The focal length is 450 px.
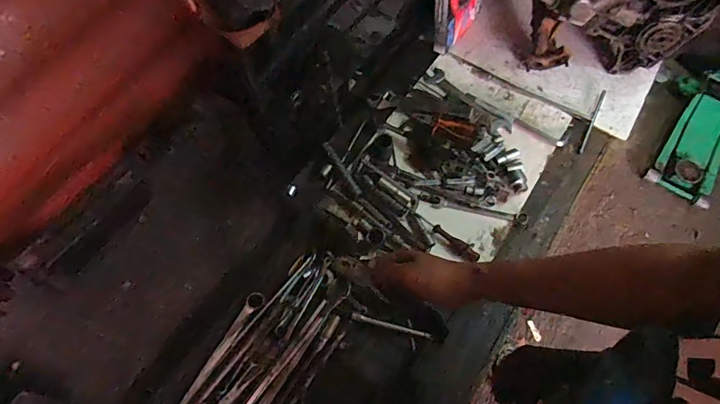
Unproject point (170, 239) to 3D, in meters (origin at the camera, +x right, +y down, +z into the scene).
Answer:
(-0.302, 0.061, 0.761)

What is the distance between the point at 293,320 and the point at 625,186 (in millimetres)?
1507

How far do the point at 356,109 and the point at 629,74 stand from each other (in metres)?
0.702

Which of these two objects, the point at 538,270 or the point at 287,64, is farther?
the point at 287,64

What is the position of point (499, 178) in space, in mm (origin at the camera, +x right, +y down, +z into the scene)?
(302, -51, 938)

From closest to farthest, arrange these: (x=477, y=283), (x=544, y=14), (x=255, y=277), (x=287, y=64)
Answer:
(x=477, y=283)
(x=255, y=277)
(x=287, y=64)
(x=544, y=14)

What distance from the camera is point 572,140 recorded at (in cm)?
100.0

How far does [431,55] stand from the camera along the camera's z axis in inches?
43.47

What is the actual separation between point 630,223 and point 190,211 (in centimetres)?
156.3

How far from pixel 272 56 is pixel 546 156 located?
2.045 ft

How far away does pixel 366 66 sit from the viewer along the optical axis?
105.1 cm

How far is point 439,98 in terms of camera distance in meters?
1.034

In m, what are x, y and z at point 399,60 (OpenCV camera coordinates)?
(0.098, -0.339, 1.083)

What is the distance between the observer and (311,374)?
763mm

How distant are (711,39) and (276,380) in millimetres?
2198

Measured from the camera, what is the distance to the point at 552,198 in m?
0.944

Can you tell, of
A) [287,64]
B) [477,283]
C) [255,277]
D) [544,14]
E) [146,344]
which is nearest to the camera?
[477,283]

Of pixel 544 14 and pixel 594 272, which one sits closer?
pixel 594 272

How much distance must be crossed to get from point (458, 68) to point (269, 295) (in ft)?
2.334

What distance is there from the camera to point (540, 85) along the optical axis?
1.076m

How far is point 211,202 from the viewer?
824mm

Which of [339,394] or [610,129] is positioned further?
[610,129]

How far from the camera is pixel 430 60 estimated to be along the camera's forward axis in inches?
43.63
